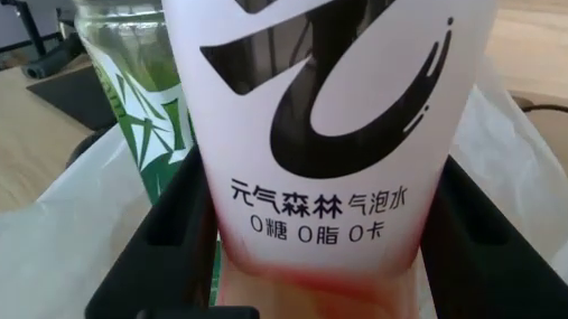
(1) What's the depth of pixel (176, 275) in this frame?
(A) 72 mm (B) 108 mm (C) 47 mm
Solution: (A)
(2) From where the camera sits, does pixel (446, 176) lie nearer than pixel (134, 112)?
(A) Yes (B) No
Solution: (A)
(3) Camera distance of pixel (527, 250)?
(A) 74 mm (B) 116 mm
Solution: (A)
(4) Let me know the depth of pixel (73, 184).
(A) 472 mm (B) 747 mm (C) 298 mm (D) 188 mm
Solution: (D)
